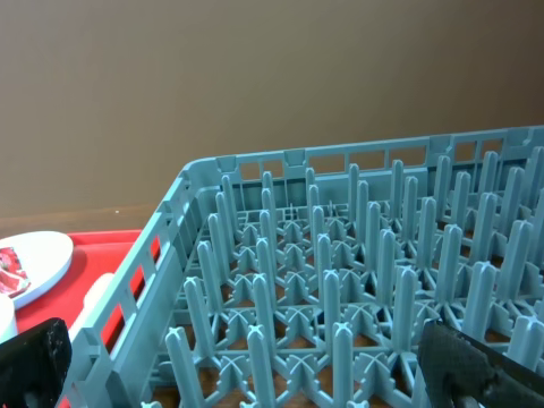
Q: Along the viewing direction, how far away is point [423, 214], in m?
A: That's 0.384 m.
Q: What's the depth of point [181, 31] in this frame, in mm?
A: About 531 mm from the camera.
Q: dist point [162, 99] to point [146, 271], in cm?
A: About 33.6 cm.
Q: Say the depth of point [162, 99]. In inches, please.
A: I'd say 22.5 in.
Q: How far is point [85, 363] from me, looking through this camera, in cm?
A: It's about 22.4 cm away.
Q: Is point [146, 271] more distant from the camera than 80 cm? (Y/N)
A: N
